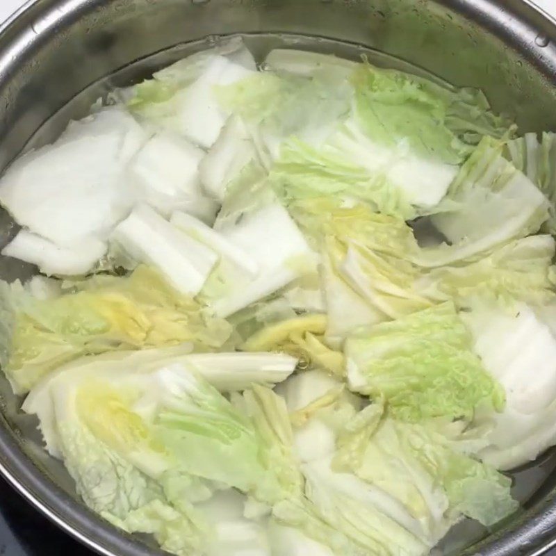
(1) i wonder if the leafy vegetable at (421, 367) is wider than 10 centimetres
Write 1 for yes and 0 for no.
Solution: 0
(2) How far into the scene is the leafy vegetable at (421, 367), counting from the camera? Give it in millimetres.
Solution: about 472 millimetres
